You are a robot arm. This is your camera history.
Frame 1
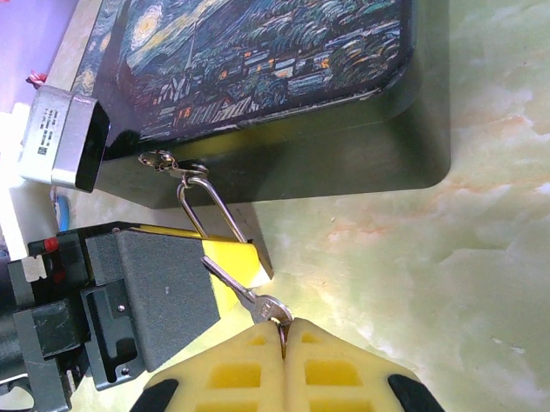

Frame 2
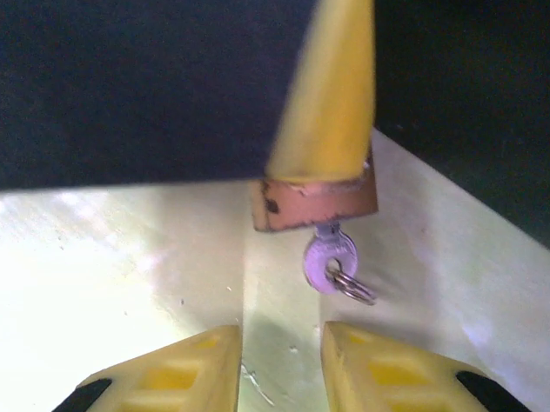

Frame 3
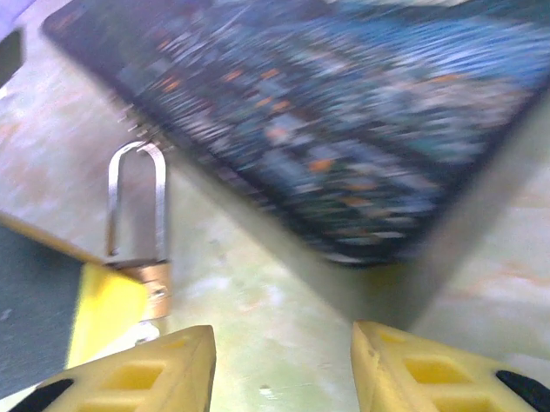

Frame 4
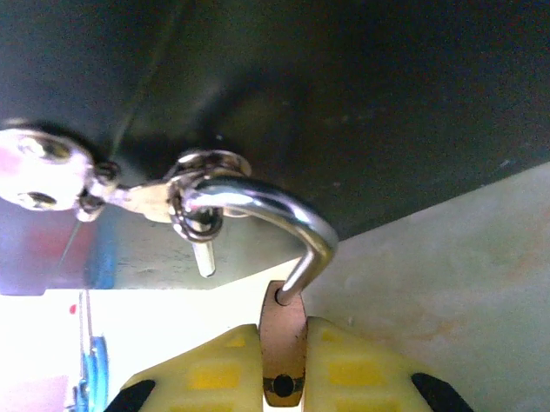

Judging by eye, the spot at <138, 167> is 58 millimeters from the camera.
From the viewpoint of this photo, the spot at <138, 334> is 260 millimeters away.
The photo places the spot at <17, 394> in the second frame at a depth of 99 millimeters.
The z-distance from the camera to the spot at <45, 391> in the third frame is 61 millimeters.
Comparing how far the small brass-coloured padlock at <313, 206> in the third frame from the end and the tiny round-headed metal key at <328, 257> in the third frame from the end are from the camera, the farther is the tiny round-headed metal key.
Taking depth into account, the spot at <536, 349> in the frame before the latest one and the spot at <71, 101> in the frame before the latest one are 385 millimeters apart.
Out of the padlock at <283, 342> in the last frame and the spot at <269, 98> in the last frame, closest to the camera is the spot at <269, 98> in the last frame.
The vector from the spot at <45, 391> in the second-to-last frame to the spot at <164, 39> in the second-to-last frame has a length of 128 millimeters.
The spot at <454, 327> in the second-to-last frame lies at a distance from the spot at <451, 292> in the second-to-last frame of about 14 millimeters.
